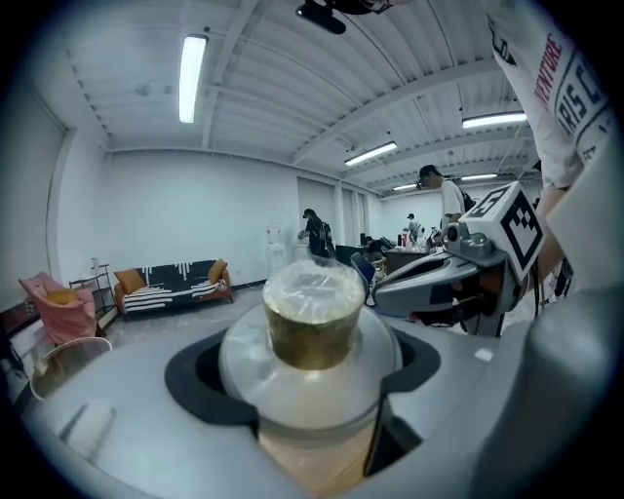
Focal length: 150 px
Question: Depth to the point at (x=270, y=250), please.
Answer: Estimated at 2.66 m.

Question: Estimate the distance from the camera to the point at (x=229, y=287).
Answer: It's about 2.06 m away.

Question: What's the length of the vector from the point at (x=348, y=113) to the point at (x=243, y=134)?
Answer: ~1.88 m

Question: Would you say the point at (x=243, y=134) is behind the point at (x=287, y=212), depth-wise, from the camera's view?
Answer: No

